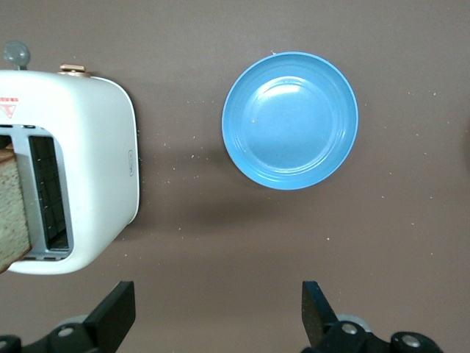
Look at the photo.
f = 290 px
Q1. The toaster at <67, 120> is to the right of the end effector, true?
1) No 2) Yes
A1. 1

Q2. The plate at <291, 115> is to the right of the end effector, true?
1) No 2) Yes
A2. 2

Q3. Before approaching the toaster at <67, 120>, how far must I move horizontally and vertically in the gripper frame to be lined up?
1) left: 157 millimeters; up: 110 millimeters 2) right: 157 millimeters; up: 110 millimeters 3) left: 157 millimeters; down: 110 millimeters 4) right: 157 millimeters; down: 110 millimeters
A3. 1

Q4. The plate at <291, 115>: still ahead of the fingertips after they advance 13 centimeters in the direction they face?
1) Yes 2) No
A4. 1

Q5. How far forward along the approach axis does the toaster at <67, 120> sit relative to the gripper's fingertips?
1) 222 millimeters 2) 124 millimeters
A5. 2

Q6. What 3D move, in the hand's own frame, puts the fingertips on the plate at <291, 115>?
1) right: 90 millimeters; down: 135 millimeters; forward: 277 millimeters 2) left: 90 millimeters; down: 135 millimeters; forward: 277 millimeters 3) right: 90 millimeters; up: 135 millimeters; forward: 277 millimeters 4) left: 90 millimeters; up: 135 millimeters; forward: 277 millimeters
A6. 3

